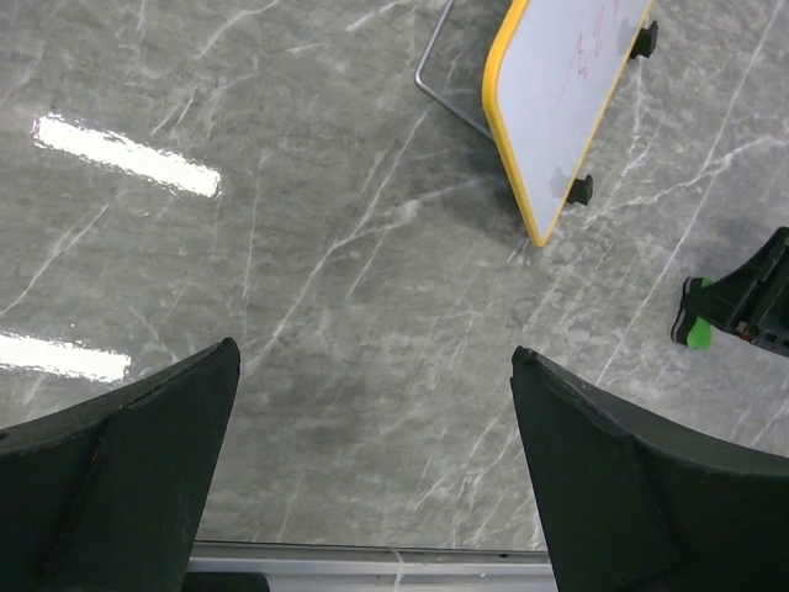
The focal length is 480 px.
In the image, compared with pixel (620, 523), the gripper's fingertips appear higher.
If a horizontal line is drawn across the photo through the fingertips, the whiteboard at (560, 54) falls above it.
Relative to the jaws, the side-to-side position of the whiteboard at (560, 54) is 9.8 centimetres to the right.
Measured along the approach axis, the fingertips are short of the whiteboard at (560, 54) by 20.0 centimetres.
